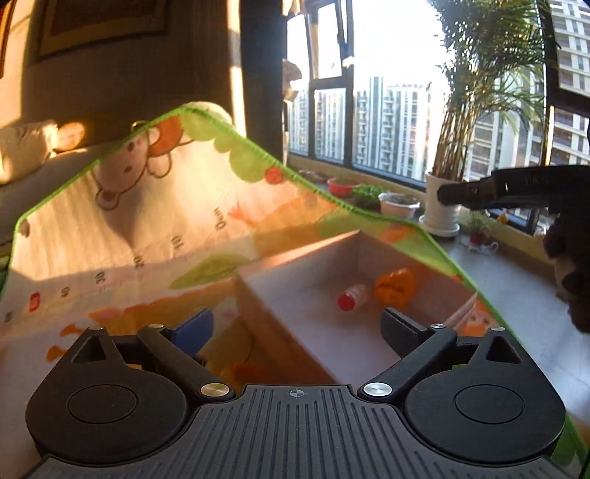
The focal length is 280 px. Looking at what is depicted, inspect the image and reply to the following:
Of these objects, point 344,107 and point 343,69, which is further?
point 344,107

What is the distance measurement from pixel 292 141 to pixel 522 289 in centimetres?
332.0

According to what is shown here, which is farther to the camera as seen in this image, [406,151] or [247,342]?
[406,151]

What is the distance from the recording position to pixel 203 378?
6.5 cm

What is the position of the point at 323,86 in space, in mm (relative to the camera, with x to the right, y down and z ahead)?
(321, -1842, 2837)

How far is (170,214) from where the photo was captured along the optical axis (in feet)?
1.737

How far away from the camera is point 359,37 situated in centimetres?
218.0

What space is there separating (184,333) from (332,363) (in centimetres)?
19.0

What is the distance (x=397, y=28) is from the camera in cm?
180.4

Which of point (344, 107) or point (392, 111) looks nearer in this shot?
point (392, 111)

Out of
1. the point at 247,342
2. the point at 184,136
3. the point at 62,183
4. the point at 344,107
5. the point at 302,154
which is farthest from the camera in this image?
the point at 302,154

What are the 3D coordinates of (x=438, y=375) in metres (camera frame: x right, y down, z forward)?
(0.039, 0.036, 0.062)

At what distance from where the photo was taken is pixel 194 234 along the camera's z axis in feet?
1.825

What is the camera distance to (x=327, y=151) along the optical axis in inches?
125.88

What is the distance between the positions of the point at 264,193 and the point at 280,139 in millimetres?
716

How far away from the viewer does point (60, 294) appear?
43.4 cm

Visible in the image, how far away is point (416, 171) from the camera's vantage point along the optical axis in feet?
7.535

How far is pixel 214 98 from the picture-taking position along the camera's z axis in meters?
0.845

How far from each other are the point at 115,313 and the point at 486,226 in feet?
6.516

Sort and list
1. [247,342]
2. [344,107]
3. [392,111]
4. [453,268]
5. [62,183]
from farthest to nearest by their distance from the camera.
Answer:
[344,107]
[392,111]
[62,183]
[453,268]
[247,342]

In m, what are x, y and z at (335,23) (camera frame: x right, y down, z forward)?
(0.438, -2.451, 2.325)

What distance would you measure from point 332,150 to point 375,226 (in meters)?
2.767

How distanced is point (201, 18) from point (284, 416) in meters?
1.180
